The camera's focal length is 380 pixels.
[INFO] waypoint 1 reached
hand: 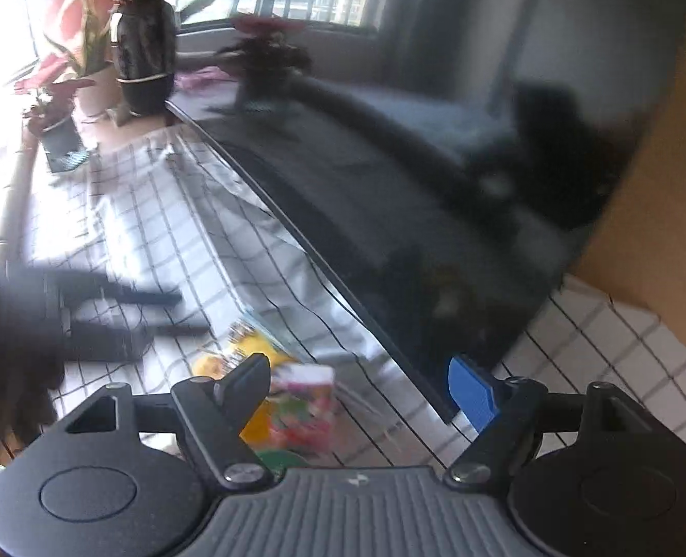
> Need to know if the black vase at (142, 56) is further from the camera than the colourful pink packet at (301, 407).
Yes.
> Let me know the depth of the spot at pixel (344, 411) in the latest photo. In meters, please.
0.372 m.
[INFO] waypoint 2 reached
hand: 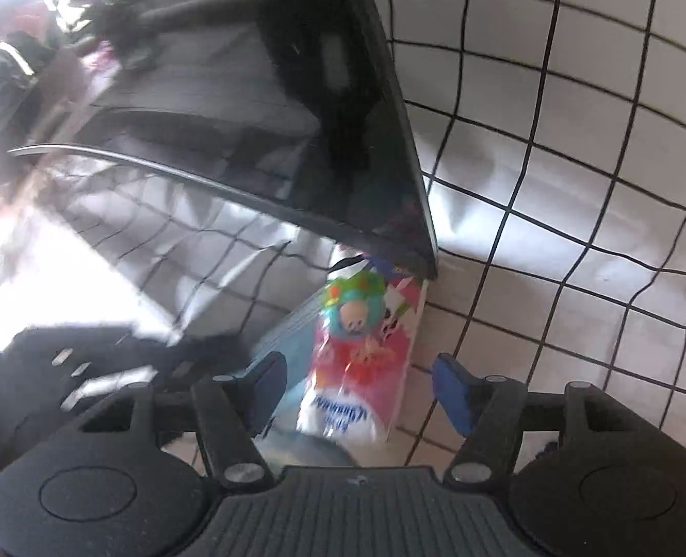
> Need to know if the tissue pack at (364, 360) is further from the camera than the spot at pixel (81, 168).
No.
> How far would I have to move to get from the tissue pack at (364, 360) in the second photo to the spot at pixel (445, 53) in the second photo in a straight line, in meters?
0.172 m.
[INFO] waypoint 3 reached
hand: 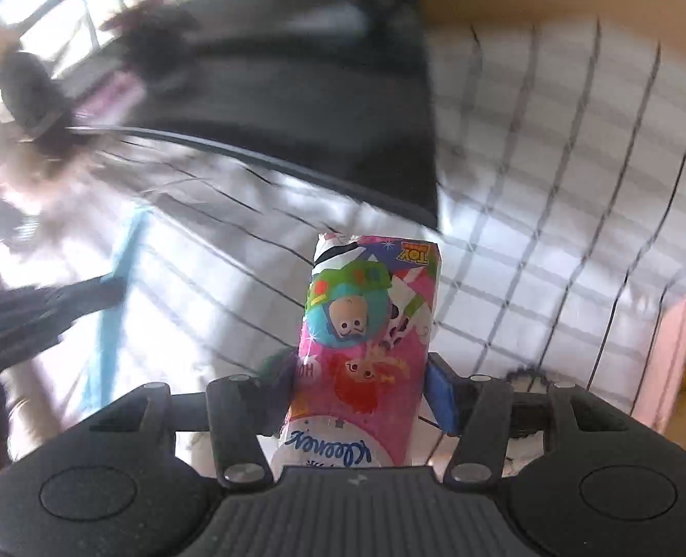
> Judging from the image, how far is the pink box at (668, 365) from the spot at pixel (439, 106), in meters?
0.285 m.
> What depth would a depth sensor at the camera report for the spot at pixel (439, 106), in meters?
0.306 m.
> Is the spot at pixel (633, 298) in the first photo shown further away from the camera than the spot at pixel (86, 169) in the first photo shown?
No.
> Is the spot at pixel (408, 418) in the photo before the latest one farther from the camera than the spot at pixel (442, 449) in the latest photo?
No.
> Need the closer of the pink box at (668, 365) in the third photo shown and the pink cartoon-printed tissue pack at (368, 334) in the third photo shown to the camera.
The pink cartoon-printed tissue pack.
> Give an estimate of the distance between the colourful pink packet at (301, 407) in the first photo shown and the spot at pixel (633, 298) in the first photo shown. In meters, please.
0.276 m.
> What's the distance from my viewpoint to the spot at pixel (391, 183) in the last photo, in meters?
0.244 m.
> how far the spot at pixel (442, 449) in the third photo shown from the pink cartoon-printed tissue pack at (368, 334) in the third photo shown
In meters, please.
0.199 m.
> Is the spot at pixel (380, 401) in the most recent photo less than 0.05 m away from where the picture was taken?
No.
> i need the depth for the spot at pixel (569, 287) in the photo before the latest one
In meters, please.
0.195 m.
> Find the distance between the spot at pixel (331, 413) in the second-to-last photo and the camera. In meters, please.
0.201 m.
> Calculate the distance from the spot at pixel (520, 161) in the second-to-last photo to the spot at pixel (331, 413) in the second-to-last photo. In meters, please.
0.167 m.
